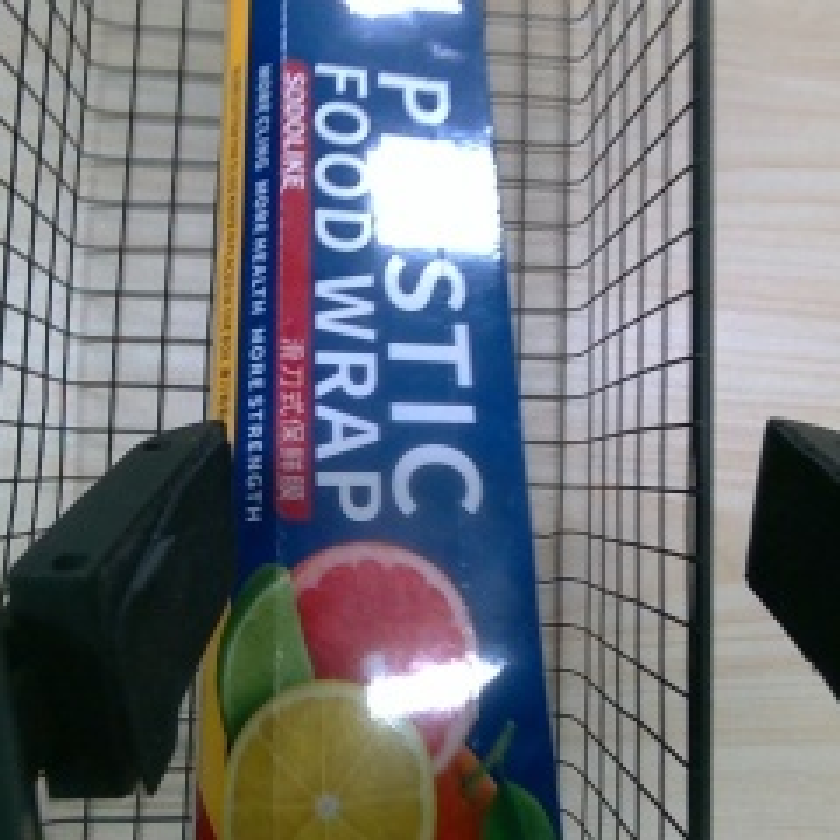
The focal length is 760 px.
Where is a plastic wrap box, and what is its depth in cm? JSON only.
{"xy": [414, 435], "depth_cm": 12.3}
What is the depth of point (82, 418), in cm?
20.9
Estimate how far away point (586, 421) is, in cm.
22.7
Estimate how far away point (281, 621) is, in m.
0.112
